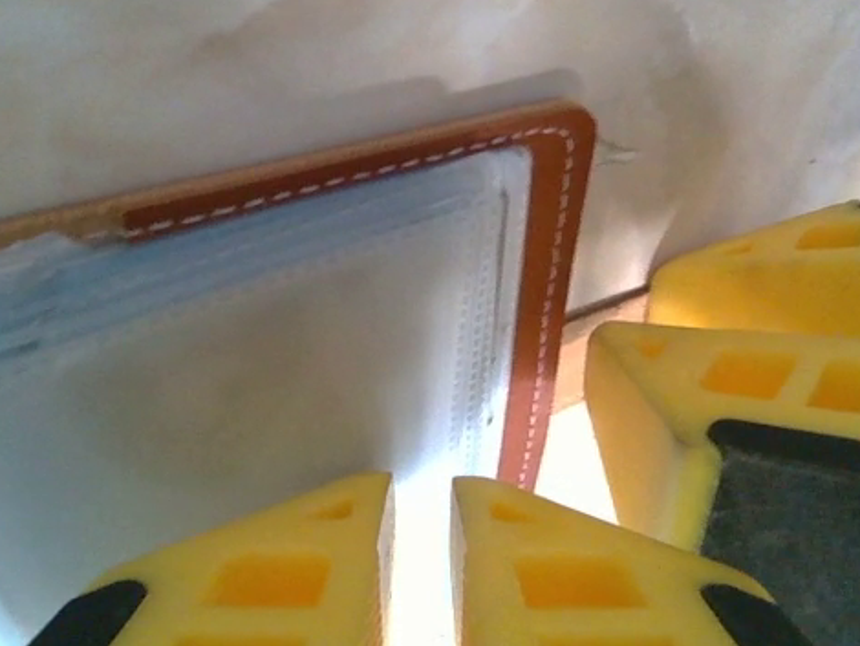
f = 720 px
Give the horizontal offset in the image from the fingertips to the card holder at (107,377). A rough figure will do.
From here, 3 centimeters left.

